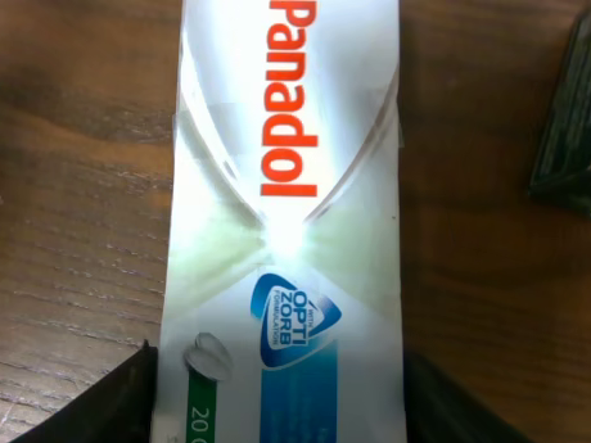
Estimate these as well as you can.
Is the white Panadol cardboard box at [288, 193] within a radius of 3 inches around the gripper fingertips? yep
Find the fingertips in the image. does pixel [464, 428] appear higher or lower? lower
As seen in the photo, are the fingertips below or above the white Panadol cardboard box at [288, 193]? below
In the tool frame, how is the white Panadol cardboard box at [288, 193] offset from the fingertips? 0.1 inches to the right, then 1.7 inches up, then 0.3 inches forward
